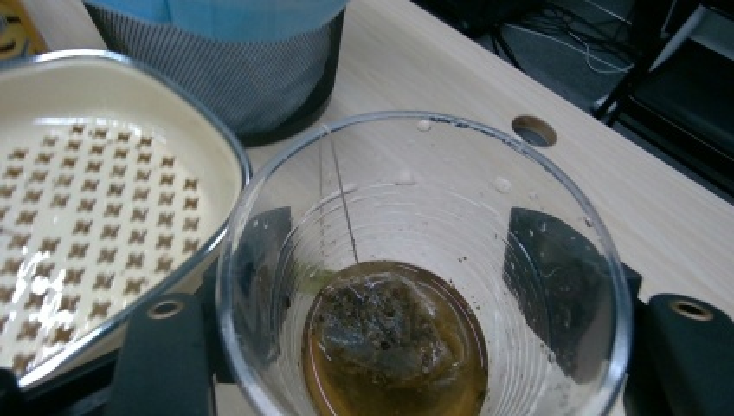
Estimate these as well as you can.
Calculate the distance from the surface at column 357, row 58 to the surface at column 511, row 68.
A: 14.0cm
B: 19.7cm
B
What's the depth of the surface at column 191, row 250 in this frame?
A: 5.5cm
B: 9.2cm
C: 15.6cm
C
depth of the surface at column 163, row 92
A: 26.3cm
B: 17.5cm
B
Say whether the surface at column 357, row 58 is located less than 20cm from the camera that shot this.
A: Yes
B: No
B
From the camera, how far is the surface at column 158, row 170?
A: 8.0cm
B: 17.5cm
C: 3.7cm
B
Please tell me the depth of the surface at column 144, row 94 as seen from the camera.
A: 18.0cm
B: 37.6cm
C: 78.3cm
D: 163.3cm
A
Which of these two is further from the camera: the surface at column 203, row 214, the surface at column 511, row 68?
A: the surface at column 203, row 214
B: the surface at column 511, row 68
B
